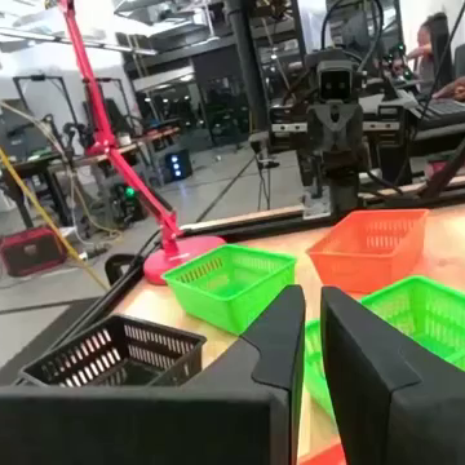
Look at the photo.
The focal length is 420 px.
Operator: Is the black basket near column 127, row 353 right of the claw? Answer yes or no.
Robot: no
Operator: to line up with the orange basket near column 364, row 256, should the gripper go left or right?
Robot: right
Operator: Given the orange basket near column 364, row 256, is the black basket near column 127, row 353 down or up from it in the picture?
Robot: down
